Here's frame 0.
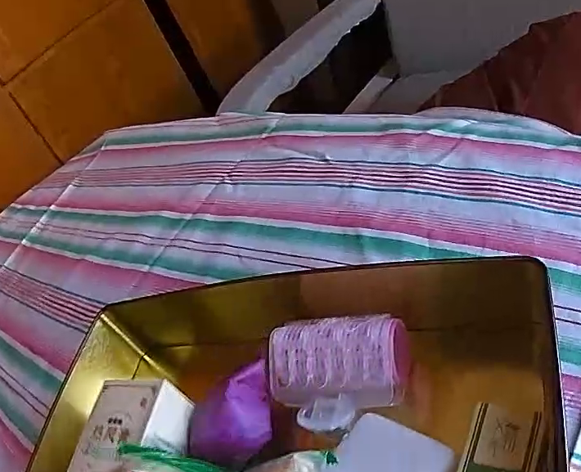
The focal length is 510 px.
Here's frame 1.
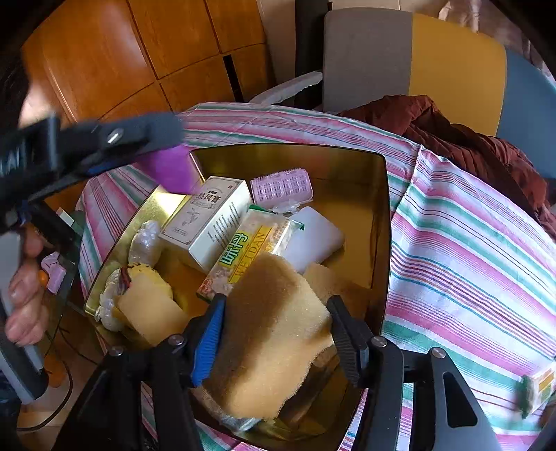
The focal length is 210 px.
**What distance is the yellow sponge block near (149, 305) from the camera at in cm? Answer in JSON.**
{"answer_cm": 12.5}

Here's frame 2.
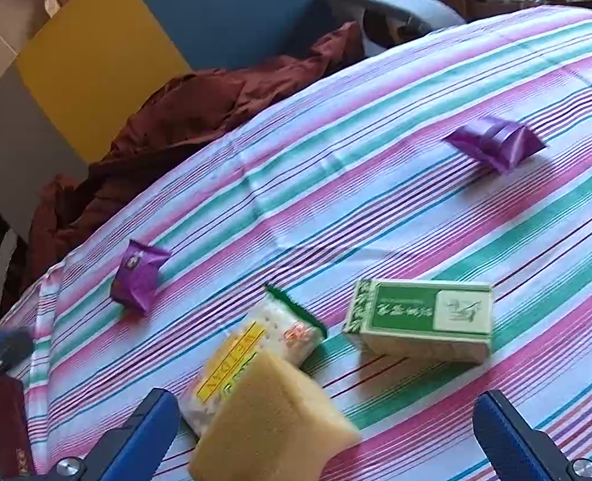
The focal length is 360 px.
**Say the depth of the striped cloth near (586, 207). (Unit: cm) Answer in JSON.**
{"answer_cm": 16.9}

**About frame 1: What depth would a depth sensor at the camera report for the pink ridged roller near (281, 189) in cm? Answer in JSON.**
{"answer_cm": 22.1}

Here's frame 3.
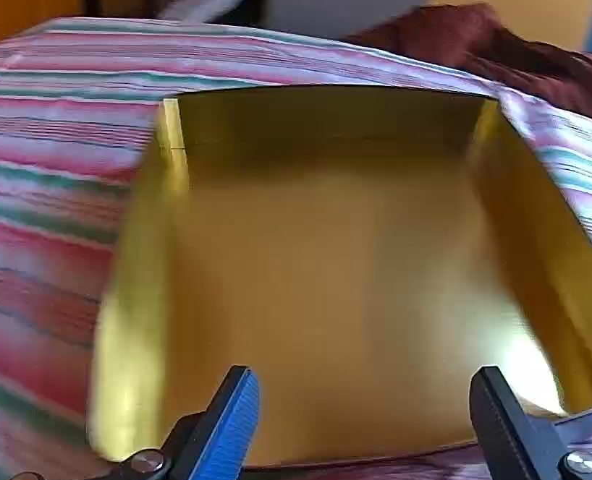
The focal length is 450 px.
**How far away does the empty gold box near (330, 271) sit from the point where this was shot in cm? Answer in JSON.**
{"answer_cm": 27.7}

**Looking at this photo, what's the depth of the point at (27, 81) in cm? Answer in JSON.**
{"answer_cm": 47.1}

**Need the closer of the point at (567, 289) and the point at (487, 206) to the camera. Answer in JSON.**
{"answer": "point at (567, 289)"}

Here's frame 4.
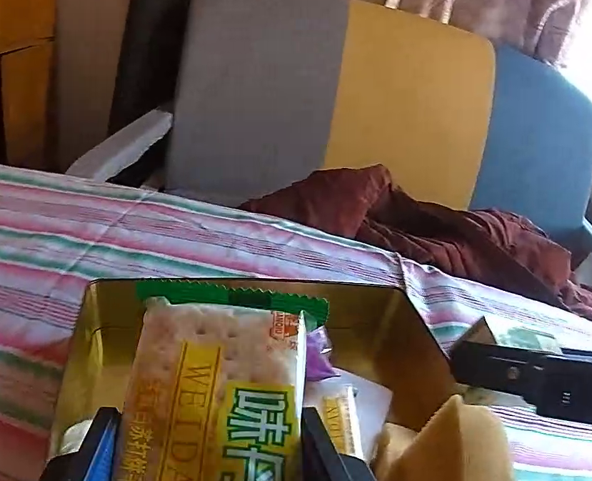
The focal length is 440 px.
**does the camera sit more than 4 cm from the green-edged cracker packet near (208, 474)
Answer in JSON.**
{"answer": true}

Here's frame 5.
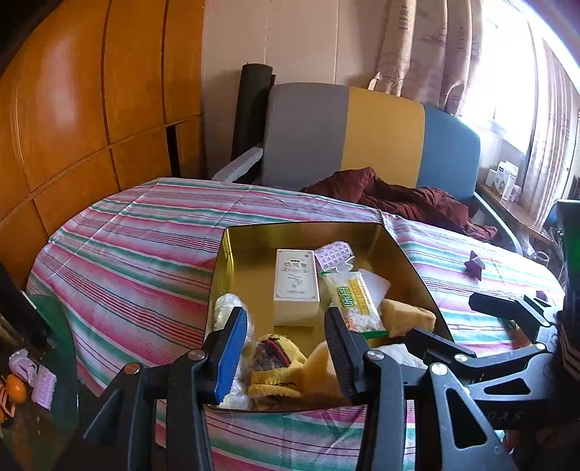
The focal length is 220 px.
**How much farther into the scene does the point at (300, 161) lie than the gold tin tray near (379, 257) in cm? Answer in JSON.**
{"answer_cm": 61.1}

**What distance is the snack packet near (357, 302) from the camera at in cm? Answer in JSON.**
{"answer_cm": 24.8}

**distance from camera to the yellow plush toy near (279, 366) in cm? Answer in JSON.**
{"answer_cm": 18.2}

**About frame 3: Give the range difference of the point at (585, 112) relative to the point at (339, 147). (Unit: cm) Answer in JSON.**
{"answer_cm": 15.4}

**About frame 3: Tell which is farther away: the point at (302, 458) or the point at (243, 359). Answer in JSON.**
{"answer": "point at (243, 359)"}

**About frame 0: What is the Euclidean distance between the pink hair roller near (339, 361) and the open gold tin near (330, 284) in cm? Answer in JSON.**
{"answer_cm": 4.3}

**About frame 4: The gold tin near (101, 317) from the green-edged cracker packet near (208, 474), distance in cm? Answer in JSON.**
{"answer_cm": 28.0}

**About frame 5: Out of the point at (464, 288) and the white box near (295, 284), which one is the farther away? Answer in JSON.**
{"answer": "point at (464, 288)"}

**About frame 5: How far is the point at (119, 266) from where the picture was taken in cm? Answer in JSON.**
{"answer_cm": 33.8}

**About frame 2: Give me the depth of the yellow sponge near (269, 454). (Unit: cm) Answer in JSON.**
{"answer_cm": 12.5}

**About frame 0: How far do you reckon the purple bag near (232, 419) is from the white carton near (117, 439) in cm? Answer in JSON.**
{"answer_cm": 6.2}

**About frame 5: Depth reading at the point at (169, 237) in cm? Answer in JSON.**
{"answer_cm": 41.0}

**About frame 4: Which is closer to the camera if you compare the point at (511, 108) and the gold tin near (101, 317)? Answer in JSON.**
{"answer": "gold tin near (101, 317)"}

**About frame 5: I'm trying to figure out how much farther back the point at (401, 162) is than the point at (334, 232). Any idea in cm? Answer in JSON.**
{"answer_cm": 48.8}

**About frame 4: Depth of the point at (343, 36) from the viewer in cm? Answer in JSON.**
{"answer_cm": 96.2}

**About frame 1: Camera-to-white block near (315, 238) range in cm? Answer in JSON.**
{"answer_cm": 19.3}

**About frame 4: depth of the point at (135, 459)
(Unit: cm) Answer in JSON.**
{"answer_cm": 8.8}

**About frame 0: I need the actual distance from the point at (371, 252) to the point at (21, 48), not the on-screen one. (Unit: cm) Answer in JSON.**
{"answer_cm": 86.3}

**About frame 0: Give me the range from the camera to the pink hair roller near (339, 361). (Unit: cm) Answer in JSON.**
{"answer_cm": 22.7}

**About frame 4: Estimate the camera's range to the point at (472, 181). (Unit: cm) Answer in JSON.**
{"answer_cm": 102.1}

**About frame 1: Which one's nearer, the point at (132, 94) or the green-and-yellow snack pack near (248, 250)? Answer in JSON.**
{"answer": "green-and-yellow snack pack near (248, 250)"}

